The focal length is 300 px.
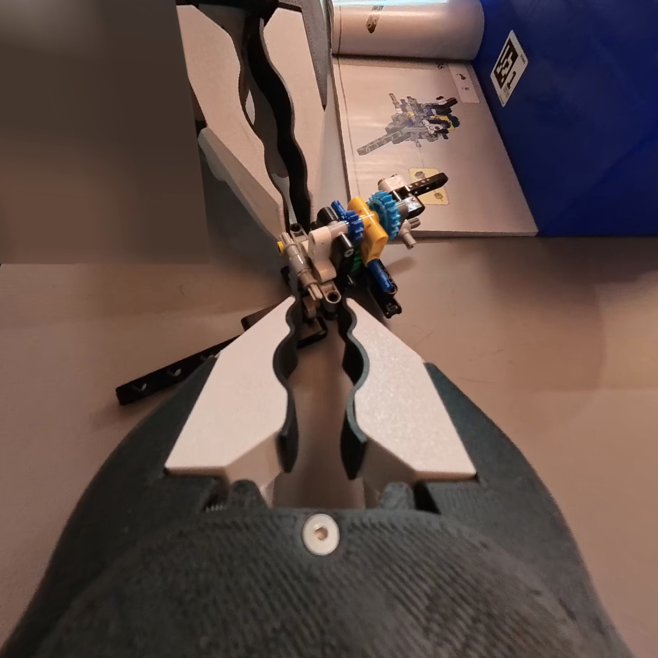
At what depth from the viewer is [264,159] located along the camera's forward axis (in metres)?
0.14

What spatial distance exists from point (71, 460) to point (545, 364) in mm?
249

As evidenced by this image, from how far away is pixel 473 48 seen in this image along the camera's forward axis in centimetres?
26.0

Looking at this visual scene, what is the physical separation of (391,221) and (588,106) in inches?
5.47

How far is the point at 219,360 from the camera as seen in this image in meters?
0.09

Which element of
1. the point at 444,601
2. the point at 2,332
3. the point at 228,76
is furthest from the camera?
the point at 2,332

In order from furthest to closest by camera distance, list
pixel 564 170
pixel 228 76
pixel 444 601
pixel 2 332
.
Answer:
pixel 564 170 > pixel 2 332 > pixel 228 76 > pixel 444 601

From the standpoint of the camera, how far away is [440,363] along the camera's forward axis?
171mm

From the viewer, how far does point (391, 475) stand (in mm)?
68

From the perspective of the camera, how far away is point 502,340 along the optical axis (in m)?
0.18

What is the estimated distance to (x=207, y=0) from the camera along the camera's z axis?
130 mm

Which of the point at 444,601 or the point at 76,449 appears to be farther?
the point at 76,449

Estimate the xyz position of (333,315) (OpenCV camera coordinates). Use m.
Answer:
(0.002, -0.007, 0.151)

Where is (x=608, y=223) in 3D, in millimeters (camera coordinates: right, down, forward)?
(182, -69, 199)

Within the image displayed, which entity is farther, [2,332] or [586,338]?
[586,338]

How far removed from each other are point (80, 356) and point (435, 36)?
352mm

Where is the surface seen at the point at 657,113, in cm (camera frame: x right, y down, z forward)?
(14.2, -9.3, 13.2)

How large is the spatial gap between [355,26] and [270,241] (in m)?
0.20

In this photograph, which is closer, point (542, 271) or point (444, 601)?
point (444, 601)

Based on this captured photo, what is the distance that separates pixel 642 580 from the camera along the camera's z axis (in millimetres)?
142

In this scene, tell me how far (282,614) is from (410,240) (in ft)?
0.52

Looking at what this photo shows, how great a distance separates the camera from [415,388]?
0.276 ft
